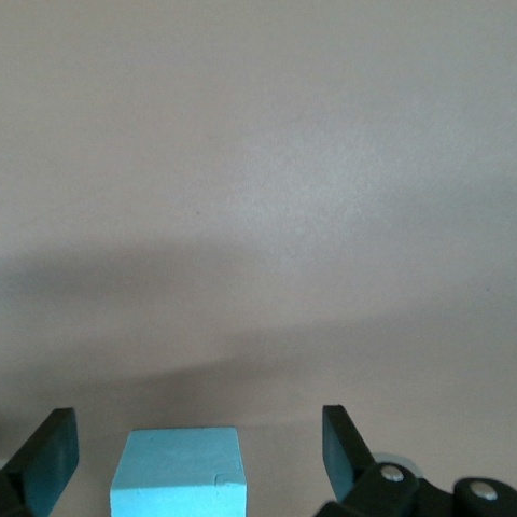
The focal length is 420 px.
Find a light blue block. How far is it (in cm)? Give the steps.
Position in the image: (178, 474)
Endpoints: (115, 471), (243, 471)
Size in the image = 243 - 115 = 128 px
Actual size: about 6.2 cm
Depth = focal length * actual size / size in the image = 420 * 6.2 / 128 = 20.3 cm
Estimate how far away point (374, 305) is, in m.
0.246
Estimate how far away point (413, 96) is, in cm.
24.0
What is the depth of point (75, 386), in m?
0.240
